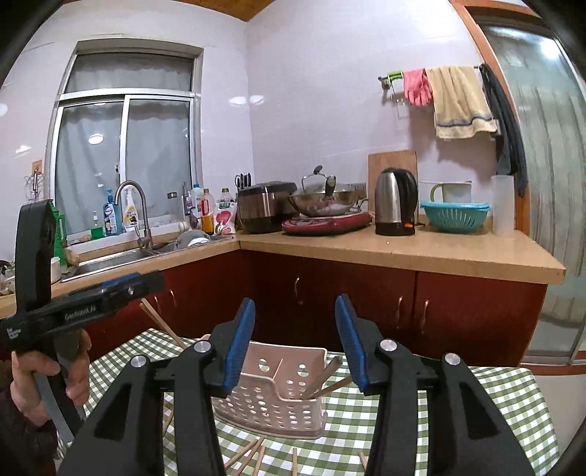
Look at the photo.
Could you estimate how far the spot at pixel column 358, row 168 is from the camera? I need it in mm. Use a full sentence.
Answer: The estimated depth of the spot at pixel column 358, row 168 from the camera is 1111mm.
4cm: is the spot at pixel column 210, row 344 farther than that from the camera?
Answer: yep
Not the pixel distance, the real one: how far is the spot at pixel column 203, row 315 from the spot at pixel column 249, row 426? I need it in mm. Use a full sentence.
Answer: distance from the spot at pixel column 203, row 315 to the spot at pixel column 249, row 426 is roughly 656mm
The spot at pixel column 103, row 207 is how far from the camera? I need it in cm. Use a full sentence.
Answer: In this image, the depth of the spot at pixel column 103, row 207 is roughly 92.6cm.
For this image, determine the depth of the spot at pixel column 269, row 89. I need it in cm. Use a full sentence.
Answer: The camera is separated from the spot at pixel column 269, row 89 by 139.2cm.
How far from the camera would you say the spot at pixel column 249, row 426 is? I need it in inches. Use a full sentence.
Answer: The spot at pixel column 249, row 426 is at a depth of 10.3in.
